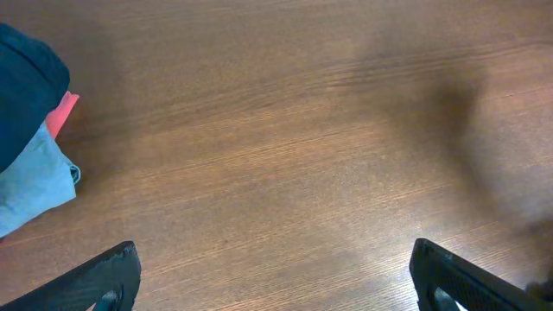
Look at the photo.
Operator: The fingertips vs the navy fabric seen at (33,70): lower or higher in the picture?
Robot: lower
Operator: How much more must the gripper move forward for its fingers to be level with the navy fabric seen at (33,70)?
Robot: about 21.9 centimetres
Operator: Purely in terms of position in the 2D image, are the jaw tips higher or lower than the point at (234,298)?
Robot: higher
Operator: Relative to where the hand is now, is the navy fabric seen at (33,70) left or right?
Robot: left
